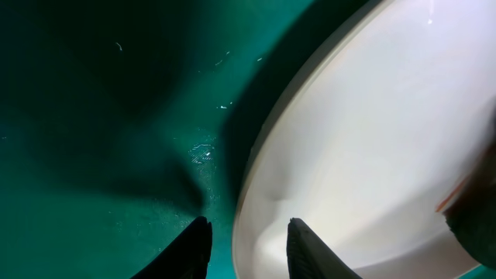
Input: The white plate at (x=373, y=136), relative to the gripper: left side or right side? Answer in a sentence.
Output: To line up with the white plate at (x=373, y=136), the gripper must shift right.
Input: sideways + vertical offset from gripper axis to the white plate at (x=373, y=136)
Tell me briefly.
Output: The gripper should go 2.0 in right and 1.1 in up.
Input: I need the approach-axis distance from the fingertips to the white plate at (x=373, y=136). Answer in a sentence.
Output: The gripper's remaining advance to be level with the white plate at (x=373, y=136) is 0.9 in.
